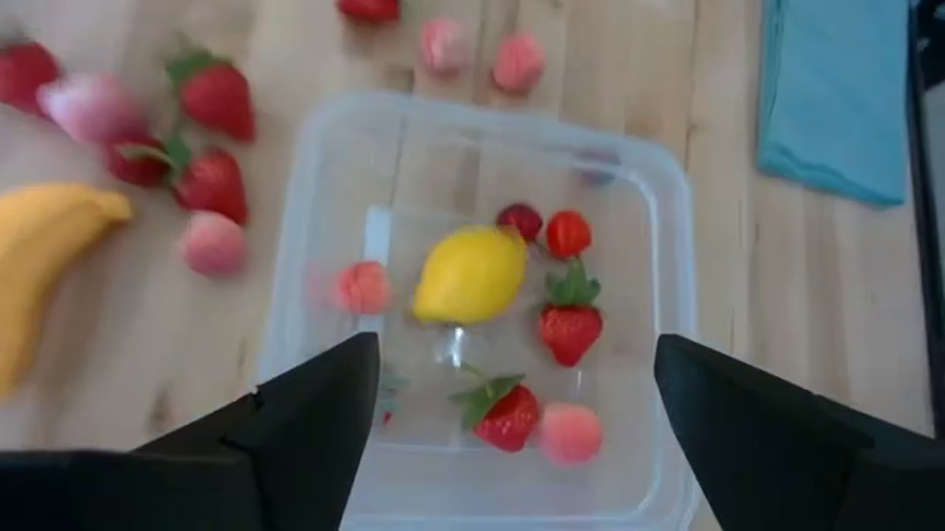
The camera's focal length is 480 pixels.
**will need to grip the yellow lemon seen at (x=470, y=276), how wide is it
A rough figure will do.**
5 cm

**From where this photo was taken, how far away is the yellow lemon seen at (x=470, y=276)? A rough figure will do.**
22 cm

